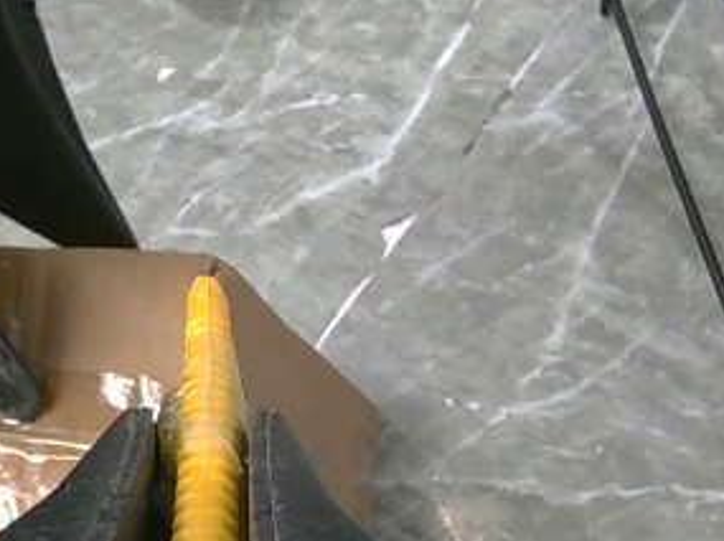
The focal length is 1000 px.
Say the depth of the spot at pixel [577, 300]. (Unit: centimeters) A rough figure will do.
About 47 centimeters
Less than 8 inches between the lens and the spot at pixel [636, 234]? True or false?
False
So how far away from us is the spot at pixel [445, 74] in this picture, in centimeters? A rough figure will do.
About 53 centimeters
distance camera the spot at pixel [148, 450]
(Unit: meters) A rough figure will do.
About 0.12 meters
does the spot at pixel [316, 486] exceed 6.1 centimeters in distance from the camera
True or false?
True
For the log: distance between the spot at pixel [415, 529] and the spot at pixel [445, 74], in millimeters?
About 235 millimeters
